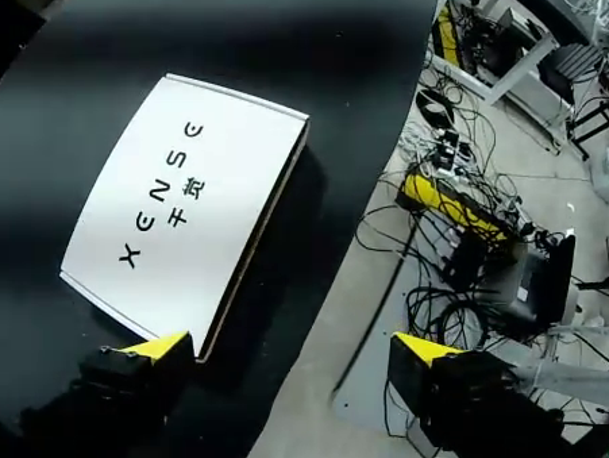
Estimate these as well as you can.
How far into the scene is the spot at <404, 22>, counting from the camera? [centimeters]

29.5 cm.

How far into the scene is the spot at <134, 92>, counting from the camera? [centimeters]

24.3 cm.

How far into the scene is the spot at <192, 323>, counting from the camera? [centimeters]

17.3 cm.

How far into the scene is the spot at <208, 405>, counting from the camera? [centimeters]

19.6 cm.

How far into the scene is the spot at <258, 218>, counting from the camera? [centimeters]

19.0 cm.

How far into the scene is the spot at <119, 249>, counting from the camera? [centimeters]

17.8 cm.

